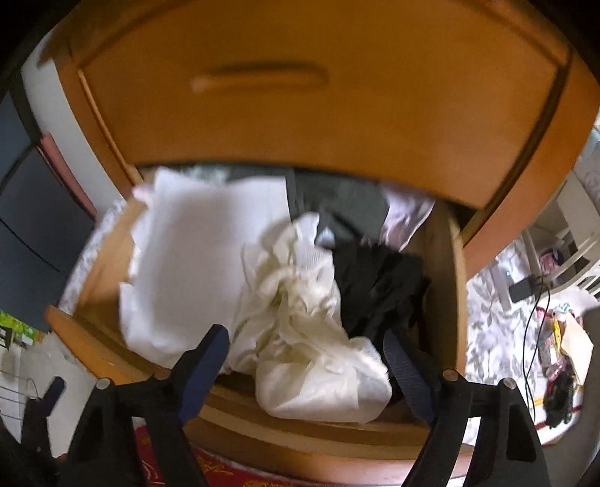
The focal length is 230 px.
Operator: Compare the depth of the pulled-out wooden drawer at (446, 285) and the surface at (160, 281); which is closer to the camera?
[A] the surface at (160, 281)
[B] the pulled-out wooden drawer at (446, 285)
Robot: [A]
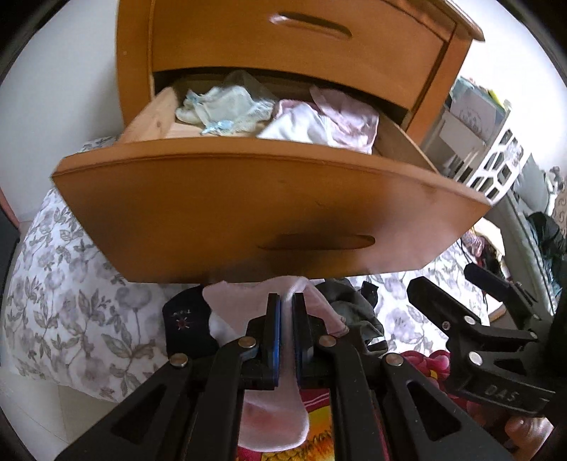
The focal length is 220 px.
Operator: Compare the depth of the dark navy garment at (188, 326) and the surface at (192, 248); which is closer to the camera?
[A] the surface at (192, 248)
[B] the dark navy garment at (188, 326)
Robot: [A]
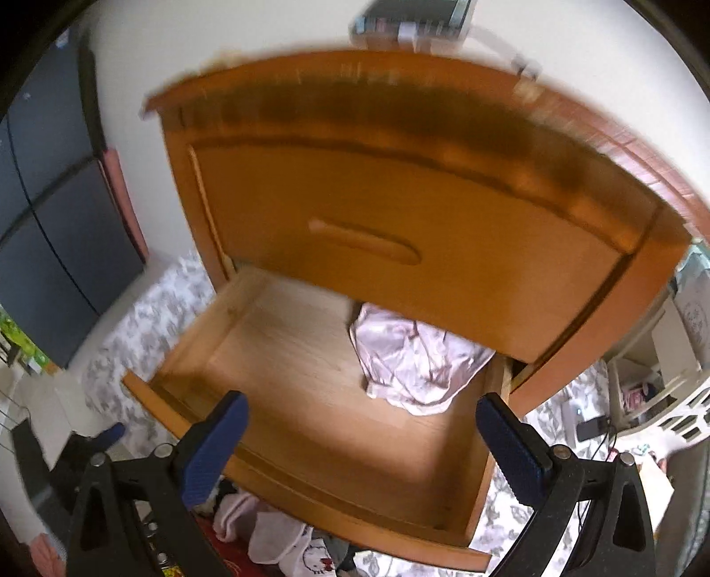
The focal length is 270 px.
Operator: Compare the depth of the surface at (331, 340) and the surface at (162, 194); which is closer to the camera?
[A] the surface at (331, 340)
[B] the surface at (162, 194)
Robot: [A]
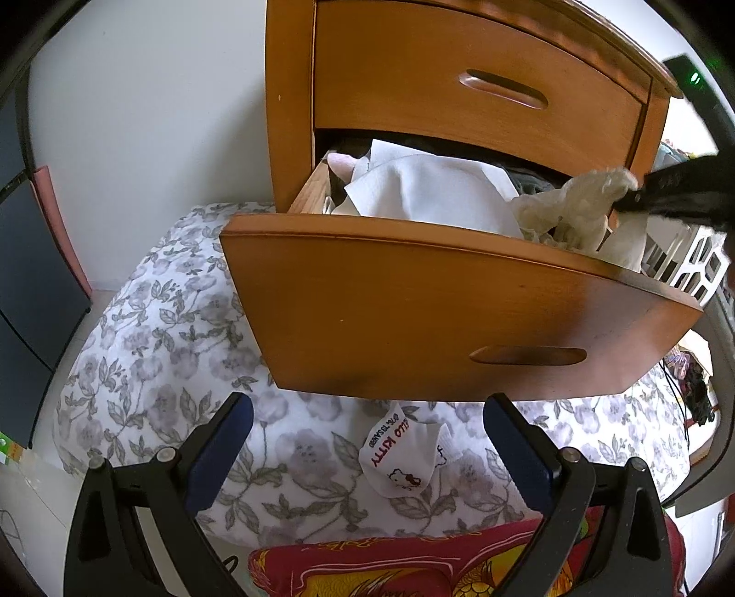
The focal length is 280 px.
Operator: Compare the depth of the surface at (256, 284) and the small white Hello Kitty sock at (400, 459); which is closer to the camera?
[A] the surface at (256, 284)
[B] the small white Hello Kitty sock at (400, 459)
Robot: [A]
